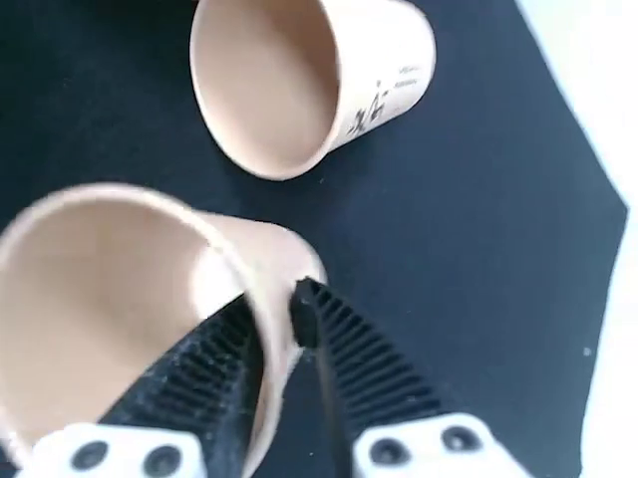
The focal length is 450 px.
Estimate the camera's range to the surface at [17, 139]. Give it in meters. About 0.144 m.
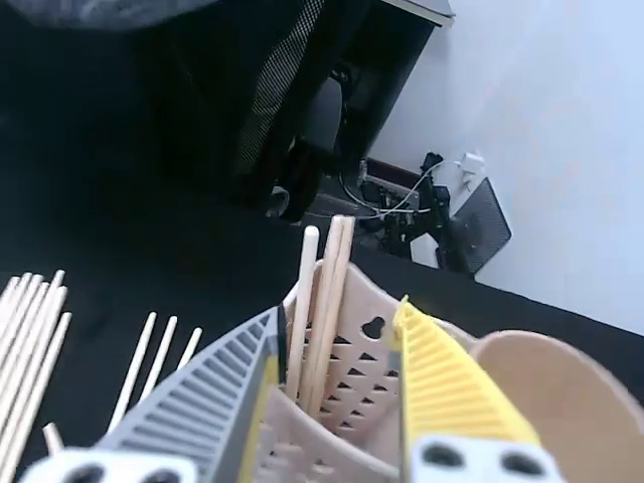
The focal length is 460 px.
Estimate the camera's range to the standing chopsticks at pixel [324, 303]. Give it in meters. About 0.204 m.
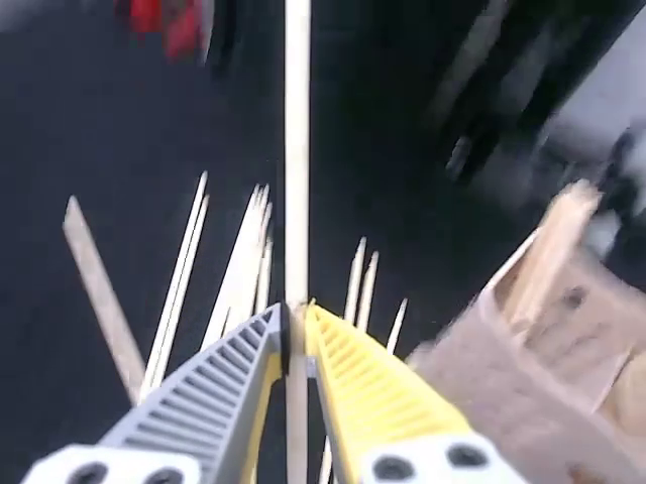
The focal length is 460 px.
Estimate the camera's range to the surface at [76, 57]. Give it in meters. About 0.517 m.
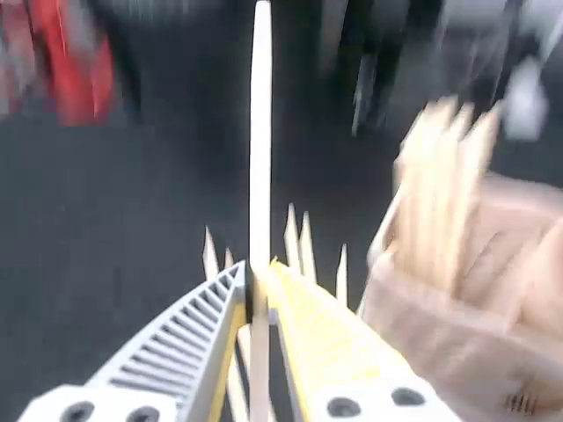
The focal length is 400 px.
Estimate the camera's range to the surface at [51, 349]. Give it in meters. About 0.352 m.
